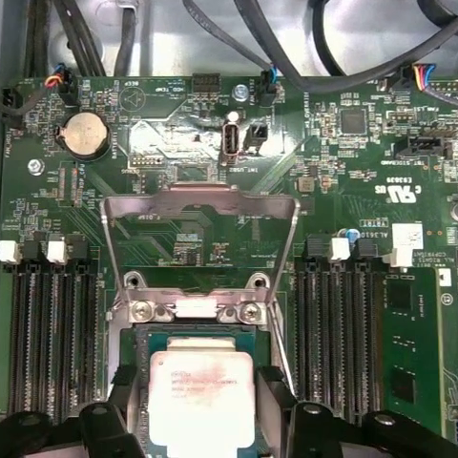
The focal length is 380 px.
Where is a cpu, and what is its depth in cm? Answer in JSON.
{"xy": [197, 402], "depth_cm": 15.1}
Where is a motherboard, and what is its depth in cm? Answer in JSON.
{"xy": [350, 172], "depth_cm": 17.1}
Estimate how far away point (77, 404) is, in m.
0.162
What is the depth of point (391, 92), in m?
0.174
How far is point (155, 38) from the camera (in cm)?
19.5
